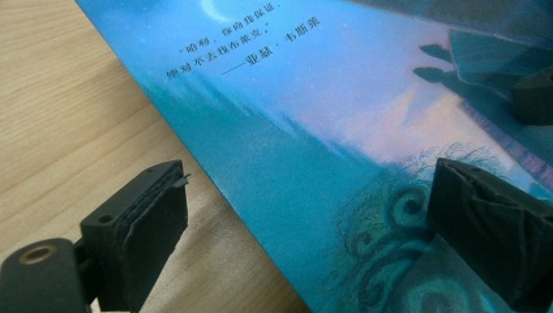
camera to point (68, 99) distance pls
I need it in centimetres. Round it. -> Approximately 14 centimetres.
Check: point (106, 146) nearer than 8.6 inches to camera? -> Yes.
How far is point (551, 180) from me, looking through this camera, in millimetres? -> Approximately 100 millimetres.
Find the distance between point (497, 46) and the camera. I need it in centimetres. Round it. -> Approximately 13 centimetres.
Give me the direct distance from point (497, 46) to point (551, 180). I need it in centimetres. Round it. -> Approximately 7 centimetres.
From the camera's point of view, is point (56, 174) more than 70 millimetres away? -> Yes.
